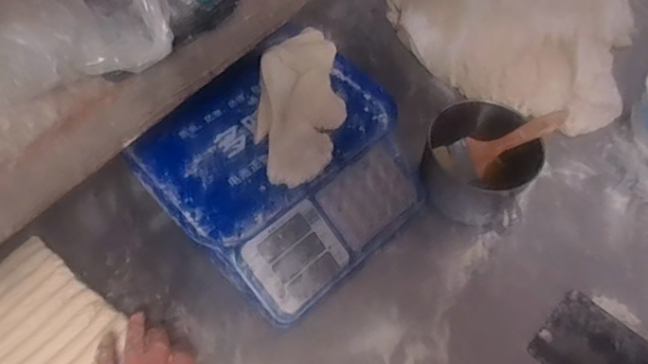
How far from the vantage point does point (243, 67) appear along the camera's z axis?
0.699m

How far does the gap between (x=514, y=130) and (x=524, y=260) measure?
16.8cm

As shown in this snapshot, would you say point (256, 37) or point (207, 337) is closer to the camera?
point (256, 37)

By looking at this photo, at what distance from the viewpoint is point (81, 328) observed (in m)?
0.585

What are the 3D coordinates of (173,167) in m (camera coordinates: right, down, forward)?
(-0.174, -0.017, 0.612)

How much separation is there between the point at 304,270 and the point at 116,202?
0.909 feet

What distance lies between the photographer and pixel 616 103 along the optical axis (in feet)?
2.691

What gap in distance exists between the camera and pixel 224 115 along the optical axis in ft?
2.172

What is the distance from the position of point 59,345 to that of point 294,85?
39.9cm

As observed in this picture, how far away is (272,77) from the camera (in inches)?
25.87

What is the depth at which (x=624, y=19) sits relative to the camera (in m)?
0.912

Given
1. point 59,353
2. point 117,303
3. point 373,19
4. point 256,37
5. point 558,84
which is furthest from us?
point 373,19

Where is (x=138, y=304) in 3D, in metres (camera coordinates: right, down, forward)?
(-0.220, 0.145, 0.626)

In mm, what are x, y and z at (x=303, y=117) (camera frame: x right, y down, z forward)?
(-25, -79, 643)

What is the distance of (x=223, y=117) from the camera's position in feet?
2.166

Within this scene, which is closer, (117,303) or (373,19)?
(117,303)

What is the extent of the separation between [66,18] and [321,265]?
38.8cm

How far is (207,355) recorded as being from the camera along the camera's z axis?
59.4 centimetres

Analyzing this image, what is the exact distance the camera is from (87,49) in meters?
0.338

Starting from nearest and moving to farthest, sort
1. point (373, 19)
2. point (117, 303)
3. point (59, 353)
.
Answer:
1. point (59, 353)
2. point (117, 303)
3. point (373, 19)

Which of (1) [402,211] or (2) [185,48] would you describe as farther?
(1) [402,211]

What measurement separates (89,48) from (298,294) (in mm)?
367

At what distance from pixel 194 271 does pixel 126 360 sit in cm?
13.9
